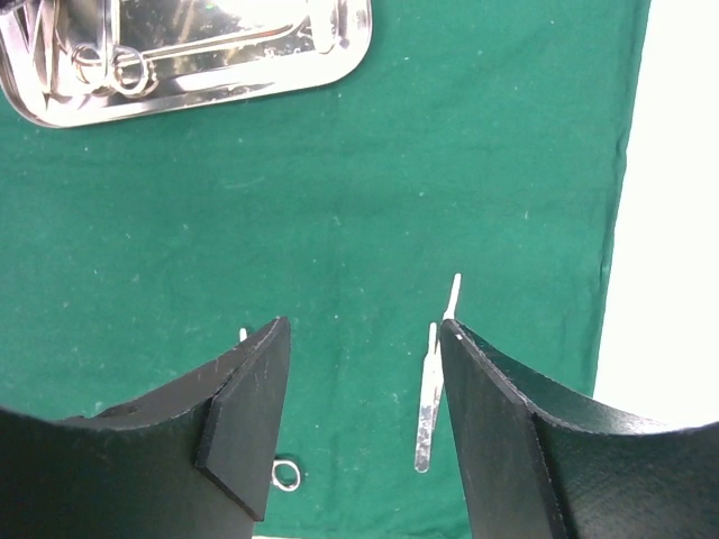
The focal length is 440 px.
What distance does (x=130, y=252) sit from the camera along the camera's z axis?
31.9 centimetres

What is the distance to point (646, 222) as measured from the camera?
0.29 meters

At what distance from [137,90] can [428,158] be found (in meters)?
0.20

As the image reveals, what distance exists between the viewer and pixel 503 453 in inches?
3.21

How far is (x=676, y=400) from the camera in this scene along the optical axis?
1.067ft

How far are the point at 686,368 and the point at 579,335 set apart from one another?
8.5cm

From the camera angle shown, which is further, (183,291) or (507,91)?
(183,291)

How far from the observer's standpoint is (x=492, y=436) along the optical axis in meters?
0.09

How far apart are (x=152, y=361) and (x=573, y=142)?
0.34 meters

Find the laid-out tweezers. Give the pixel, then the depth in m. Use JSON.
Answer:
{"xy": [427, 393], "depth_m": 0.331}

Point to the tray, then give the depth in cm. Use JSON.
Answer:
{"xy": [192, 67], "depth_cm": 28.5}

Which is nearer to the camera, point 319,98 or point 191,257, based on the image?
point 319,98

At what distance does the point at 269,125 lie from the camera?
29.2cm

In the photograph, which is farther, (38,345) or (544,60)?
(38,345)

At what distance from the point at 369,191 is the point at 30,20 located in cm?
24.4

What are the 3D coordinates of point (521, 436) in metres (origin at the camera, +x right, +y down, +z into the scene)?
(0.025, 0.026, 0.072)

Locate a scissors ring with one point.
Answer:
(287, 475)

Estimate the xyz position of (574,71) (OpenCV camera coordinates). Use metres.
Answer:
(0.129, -0.129, 0.274)

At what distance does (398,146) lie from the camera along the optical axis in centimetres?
29.1

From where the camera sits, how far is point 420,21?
0.27m
